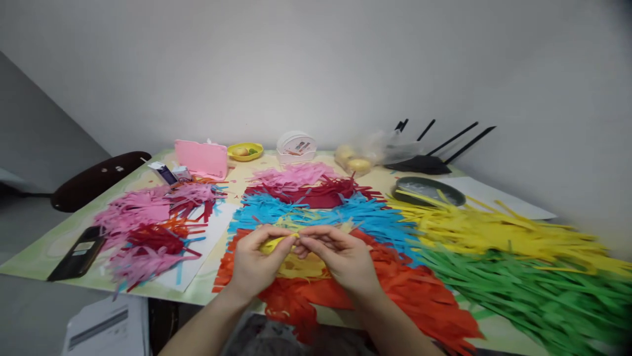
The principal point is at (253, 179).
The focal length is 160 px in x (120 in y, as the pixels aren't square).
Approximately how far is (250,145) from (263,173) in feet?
0.935

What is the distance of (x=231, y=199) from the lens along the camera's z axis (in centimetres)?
56.7

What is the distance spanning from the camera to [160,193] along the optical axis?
586mm

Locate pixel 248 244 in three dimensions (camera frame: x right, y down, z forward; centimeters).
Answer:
(-0.7, 11.3, 20.5)

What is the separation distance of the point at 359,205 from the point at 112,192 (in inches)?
35.81

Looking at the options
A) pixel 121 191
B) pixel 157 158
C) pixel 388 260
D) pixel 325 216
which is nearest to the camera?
pixel 388 260

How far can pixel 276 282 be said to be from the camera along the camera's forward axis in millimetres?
320

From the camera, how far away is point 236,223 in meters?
0.467

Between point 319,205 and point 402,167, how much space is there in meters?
0.506

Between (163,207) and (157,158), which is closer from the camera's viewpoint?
(163,207)

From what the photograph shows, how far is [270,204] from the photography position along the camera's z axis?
48.8 centimetres

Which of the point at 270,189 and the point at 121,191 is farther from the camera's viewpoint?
the point at 121,191

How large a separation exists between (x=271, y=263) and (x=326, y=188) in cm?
46.2

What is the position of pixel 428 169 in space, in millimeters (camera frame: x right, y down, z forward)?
(746, -54, 671)

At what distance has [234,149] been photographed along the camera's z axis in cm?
78.1

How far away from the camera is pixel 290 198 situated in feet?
1.729

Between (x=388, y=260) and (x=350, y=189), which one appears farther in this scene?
(x=350, y=189)

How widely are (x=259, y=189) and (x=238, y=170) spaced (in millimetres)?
187

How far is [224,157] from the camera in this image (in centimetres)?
61.3

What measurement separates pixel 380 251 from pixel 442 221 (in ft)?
0.790

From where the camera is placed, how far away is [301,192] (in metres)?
0.564

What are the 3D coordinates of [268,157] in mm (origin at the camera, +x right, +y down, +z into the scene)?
(77, -148, 808)

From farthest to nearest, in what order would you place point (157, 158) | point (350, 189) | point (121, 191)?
1. point (157, 158)
2. point (121, 191)
3. point (350, 189)
